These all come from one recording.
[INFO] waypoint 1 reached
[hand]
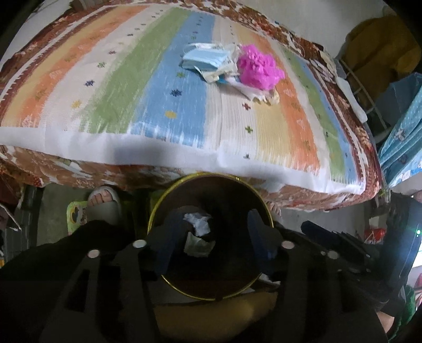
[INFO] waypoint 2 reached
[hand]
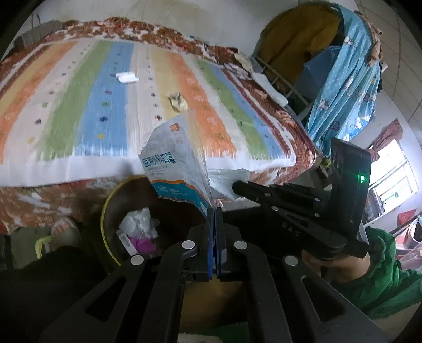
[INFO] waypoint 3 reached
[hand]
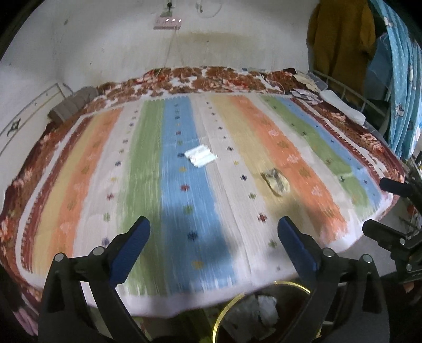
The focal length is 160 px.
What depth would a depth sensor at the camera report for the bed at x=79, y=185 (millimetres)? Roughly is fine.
353 millimetres
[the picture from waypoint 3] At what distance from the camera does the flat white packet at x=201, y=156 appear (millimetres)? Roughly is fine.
434 millimetres
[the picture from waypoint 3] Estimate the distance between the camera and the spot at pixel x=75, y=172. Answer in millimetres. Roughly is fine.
386 millimetres
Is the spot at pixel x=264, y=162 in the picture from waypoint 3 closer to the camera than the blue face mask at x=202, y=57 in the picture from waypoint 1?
no
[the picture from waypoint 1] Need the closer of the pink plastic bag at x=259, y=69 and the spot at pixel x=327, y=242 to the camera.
the spot at pixel x=327, y=242
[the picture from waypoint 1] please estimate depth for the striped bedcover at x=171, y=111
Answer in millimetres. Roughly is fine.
252 millimetres
